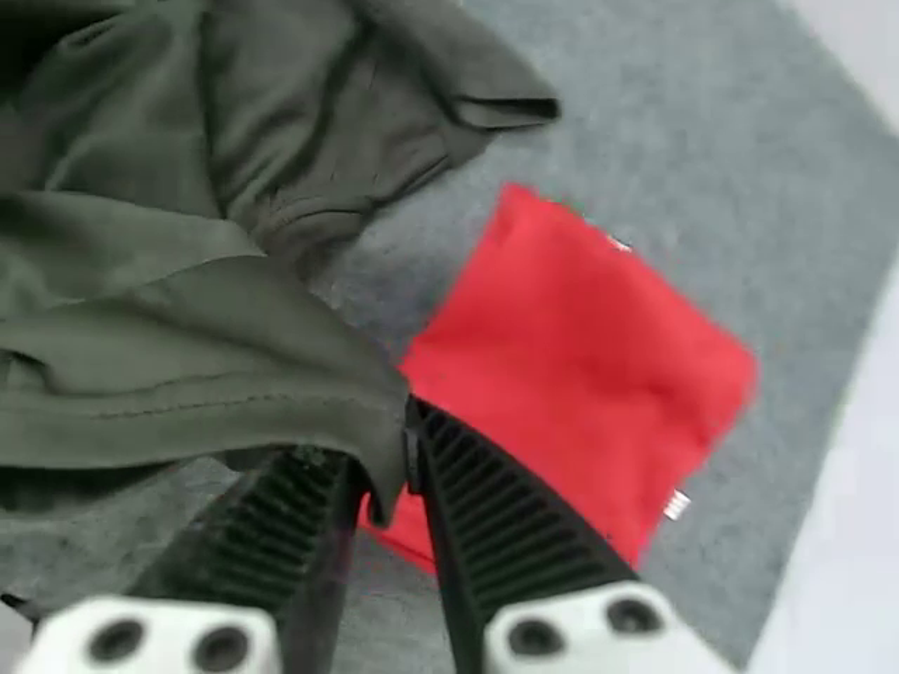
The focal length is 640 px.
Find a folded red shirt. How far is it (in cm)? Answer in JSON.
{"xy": [576, 367], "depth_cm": 29.6}
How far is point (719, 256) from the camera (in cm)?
43.6
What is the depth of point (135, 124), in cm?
25.3
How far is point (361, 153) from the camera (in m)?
0.314
